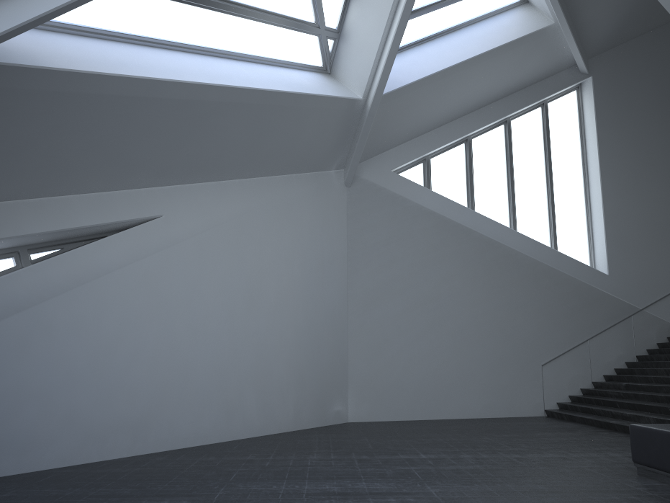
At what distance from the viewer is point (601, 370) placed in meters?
16.9

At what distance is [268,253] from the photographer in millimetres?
12525

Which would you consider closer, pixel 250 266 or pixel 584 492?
pixel 584 492

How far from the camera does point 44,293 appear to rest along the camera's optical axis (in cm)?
824

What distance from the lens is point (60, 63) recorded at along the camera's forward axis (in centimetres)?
764

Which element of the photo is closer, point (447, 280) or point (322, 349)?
point (322, 349)

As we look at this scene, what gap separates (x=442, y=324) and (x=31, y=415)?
10124 millimetres

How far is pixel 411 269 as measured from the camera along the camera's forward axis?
51.7 feet

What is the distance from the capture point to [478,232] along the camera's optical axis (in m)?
16.5

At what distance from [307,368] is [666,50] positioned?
15.2 metres

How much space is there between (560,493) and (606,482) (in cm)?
92

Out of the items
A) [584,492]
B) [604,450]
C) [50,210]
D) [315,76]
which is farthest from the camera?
[315,76]

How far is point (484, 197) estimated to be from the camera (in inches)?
688

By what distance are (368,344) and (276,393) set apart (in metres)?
3.38

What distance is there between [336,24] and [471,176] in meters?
6.13

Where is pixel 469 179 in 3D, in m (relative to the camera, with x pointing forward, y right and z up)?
(17.29, 3.66, 1.95)

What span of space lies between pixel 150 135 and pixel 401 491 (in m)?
6.15

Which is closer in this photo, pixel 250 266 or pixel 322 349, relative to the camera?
pixel 250 266

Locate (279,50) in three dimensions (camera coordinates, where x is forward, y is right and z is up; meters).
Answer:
(12.35, -1.07, 3.90)

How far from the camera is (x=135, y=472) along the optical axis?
7783 millimetres

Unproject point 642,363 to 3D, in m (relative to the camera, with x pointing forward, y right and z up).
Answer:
(16.30, 7.87, -2.86)

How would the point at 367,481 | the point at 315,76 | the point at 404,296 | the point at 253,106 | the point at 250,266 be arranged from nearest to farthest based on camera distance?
the point at 367,481, the point at 253,106, the point at 250,266, the point at 315,76, the point at 404,296

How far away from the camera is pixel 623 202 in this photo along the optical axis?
18123 millimetres
